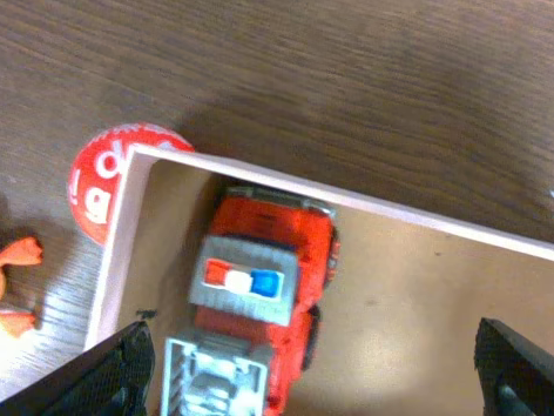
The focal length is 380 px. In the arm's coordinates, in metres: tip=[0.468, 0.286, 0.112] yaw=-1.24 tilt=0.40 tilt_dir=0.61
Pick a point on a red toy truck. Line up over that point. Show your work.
Red toy truck: at (238, 359)
Spot straight below the gripper: (324, 275)
Error right in the image ≈ -0.028 m
Error up in the image ≈ -0.023 m
Image right, in the arm's axes = (cos(yaw), sin(yaw)) = (cos(-1.24), sin(-1.24)) = (0.325, -0.946)
Image up, in the arm's axes = (-sin(yaw), cos(yaw)) = (0.946, 0.325)
Move = error right · image right + error up · image up = -0.028 · (0.325, -0.946) + (-0.023) · (0.946, 0.325) = (-0.031, 0.019) m
Target = tip + move = (0.468, 0.286) + (-0.031, 0.019) = (0.437, 0.305) m
Length of the move = √((-0.031)² + 0.019²) = 0.036 m
Lined up before moving (within 0.02 m)? 0.036 ≥ 0.02, so no
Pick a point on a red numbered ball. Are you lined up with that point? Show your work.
Red numbered ball: at (98, 168)
Spot straight below the gripper: (324, 275)
Error right in the image ≈ -0.098 m
Error up in the image ≈ 0.046 m
Image right, in the arm's axes = (cos(yaw), sin(yaw)) = (cos(-1.24), sin(-1.24)) = (0.325, -0.946)
Image up, in the arm's axes = (-sin(yaw), cos(yaw)) = (0.946, 0.325)
Move = error right · image right + error up · image up = -0.098 · (0.325, -0.946) + 0.046 · (0.946, 0.325) = (0.012, 0.108) m
Target = tip + move = (0.468, 0.286) + (0.012, 0.108) = (0.480, 0.394) m
Length of the move = √(0.012² + 0.108²) = 0.109 m
Lined up (within 0.02 m)? 0.109 ≥ 0.02, so no
